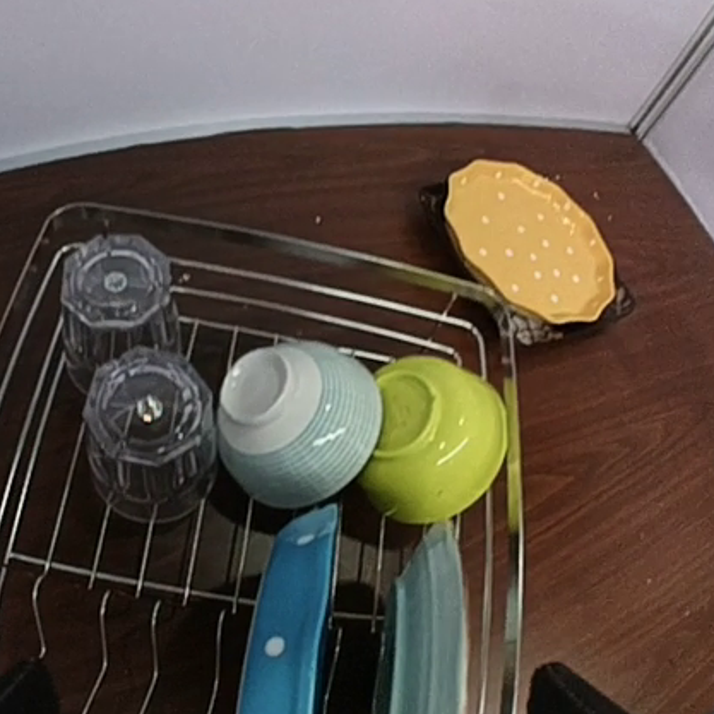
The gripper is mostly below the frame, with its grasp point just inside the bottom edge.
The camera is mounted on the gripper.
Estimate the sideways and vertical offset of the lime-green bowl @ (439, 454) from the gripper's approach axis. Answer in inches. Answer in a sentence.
The sideways and vertical offset from the gripper's axis to the lime-green bowl @ (439, 454) is 3.4 in to the right and 2.9 in down.
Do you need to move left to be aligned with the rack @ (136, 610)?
yes
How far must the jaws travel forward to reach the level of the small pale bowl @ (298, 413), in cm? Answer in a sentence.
The approach depth from the fingertips to the small pale bowl @ (298, 413) is about 22.8 cm.
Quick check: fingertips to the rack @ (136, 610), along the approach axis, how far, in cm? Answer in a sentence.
Counting only the direction the gripper points, the rack @ (136, 610) is ahead of the jaw tips by 20.1 cm.
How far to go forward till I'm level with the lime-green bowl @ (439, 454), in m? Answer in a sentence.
Measured along the approach axis, the fingertips are short of the lime-green bowl @ (439, 454) by 0.221 m.
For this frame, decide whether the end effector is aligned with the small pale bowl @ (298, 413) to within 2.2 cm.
no
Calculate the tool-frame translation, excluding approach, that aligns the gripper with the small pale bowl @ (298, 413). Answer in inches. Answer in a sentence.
To line the gripper up with the small pale bowl @ (298, 413) in its own frame, it should move 0.2 in to the right and 2.0 in down.
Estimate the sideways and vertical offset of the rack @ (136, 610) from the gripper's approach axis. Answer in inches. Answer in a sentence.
The in-plane displacement from the gripper axis to the rack @ (136, 610) amounts to 3.9 in to the left and 7.1 in down.
